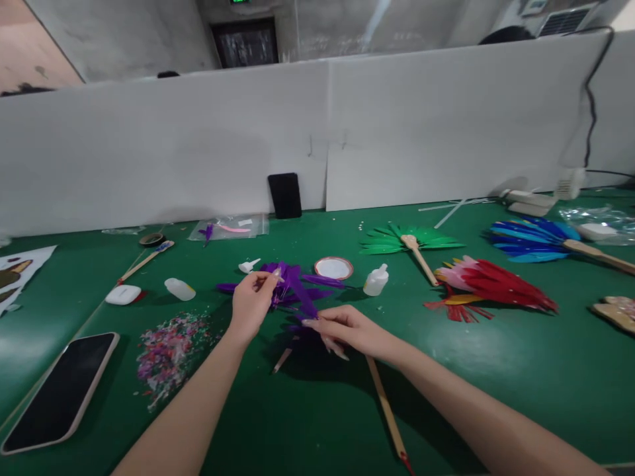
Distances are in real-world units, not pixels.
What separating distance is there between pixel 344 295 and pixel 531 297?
0.919 feet

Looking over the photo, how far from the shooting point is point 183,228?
570mm

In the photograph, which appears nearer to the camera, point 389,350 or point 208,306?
point 389,350

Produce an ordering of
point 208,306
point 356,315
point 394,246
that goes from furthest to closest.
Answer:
point 394,246 > point 208,306 > point 356,315

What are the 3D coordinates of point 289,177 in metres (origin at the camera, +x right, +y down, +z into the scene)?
(-0.074, -0.204, 0.522)

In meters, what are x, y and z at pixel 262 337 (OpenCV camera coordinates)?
(-0.087, 0.204, 0.317)

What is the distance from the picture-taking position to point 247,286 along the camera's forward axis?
294mm

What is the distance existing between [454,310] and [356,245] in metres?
0.224

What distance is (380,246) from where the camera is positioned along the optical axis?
490 millimetres

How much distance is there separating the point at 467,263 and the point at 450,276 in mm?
52

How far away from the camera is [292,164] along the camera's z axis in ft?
1.642

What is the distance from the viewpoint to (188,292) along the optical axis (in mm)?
361

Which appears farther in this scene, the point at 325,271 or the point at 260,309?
the point at 325,271

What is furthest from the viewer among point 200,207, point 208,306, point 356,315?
point 200,207

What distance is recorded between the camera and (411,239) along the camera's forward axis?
1.615 feet

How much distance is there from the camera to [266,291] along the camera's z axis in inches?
11.44

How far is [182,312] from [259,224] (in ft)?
1.097

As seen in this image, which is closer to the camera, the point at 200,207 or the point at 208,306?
the point at 208,306

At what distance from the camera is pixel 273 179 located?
0.513 meters

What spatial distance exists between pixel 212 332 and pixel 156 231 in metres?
0.456

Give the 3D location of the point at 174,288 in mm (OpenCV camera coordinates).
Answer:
(-252, 119, 340)

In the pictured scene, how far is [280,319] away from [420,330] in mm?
212

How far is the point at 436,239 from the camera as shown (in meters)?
0.508
